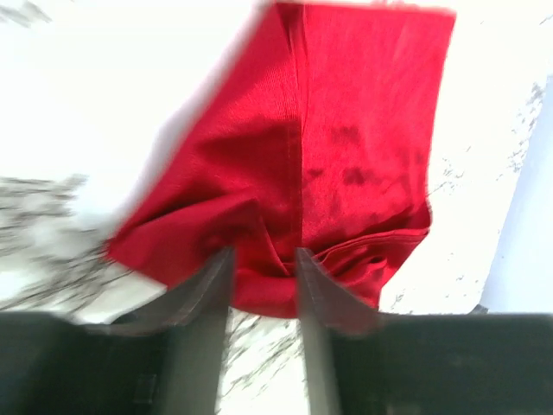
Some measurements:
(1) Side of the red napkin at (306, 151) with respect to the end effector: left or right?
[a] right [b] left
Solution: a
